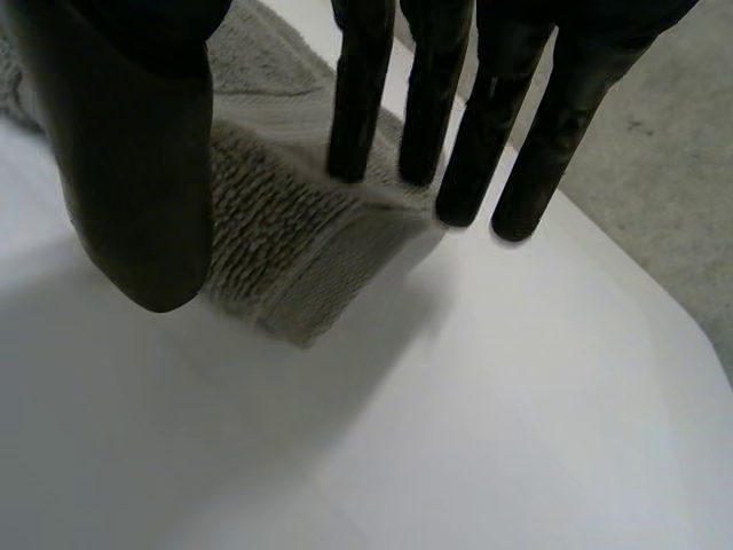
From where the picture was taken, the spot at pixel (583,199) is about 557 millimetres away.
In the real scene, the spot at pixel (646,472) and the spot at pixel (583,199) are separated by 411 millimetres, point to point.
Given the spot at pixel (646,472) and the spot at pixel (409,463), the farther one from the lens is the spot at pixel (646,472).
Straight-line distance, the spot at pixel (409,463) to the spot at pixel (694,378): 360 millimetres.
The z-distance from the camera to the spot at pixel (694,378) is 379 millimetres.
Weighing the spot at pixel (680,403) against the spot at pixel (676,309) for camera distance, the nearer is the spot at pixel (680,403).
